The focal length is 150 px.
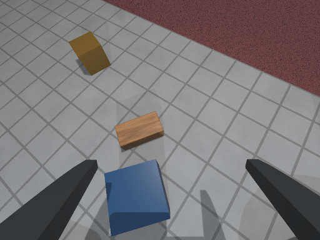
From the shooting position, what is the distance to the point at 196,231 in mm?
180

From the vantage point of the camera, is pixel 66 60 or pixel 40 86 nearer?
pixel 40 86

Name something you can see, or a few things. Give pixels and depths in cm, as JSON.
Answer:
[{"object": "block", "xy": [136, 197], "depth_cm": 14.7}]

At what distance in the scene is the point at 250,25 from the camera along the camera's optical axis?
154.7cm

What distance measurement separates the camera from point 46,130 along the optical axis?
244 millimetres

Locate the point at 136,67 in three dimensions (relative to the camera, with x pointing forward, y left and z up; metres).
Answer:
(0.284, 0.045, 0.100)

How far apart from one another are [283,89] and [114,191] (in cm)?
29.8

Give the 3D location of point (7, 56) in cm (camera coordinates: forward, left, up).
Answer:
(31.6, 32.6, 13.7)

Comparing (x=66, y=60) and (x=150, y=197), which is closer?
(x=150, y=197)

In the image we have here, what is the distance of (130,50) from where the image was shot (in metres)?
0.301

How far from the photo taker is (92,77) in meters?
0.281

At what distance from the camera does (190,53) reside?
0.951ft

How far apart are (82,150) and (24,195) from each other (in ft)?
0.307

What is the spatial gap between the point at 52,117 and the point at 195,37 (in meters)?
1.626

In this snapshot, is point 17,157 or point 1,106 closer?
point 17,157

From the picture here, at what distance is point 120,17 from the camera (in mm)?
343

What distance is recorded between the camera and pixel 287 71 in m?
1.303

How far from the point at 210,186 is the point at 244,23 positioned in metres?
1.934
